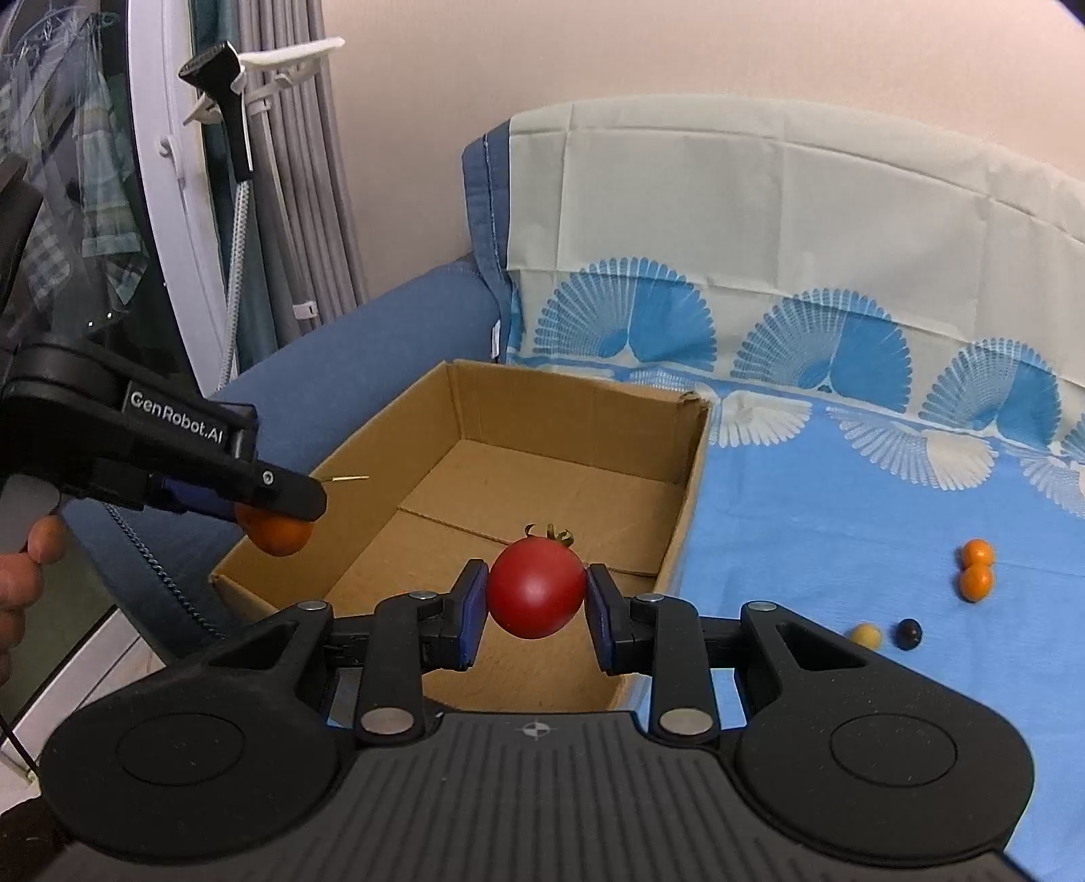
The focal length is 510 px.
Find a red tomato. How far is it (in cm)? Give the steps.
Location: (536, 586)
Endpoints: (498, 624), (571, 551)
Apparent span = √((571 − 498)² + (624 − 551)²) = 103 px
Actual span ≈ 2.8 cm
Depth = focal length × actual span / apparent span = 510 × 2.8 / 103 = 13.9 cm
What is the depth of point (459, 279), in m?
0.731
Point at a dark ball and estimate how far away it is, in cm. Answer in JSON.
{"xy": [909, 635], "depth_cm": 32.4}
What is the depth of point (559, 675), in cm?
33.9
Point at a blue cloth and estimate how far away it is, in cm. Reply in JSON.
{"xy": [329, 380], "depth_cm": 48.7}
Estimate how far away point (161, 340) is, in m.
1.171
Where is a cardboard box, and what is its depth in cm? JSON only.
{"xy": [483, 451], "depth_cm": 56.1}
